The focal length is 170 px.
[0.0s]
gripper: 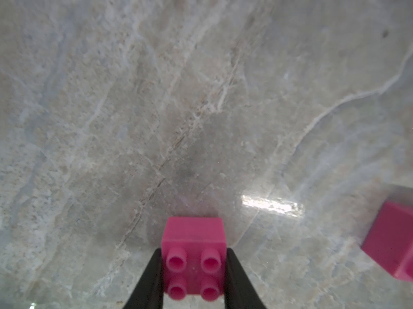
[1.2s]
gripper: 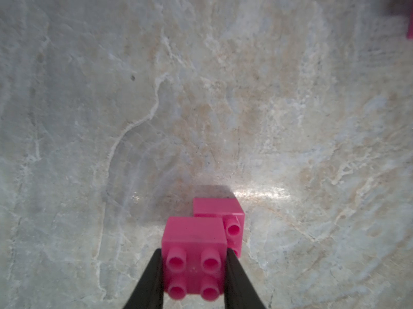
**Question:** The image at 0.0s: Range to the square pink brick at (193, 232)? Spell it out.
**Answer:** Eighty-four millimetres.

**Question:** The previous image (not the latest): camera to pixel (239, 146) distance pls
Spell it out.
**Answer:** Ninety-four millimetres.

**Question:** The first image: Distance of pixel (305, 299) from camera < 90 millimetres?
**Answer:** No.

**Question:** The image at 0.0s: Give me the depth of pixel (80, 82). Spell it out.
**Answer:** Eighty-three millimetres.

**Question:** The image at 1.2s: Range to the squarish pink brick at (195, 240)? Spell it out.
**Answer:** Seventy-nine millimetres.

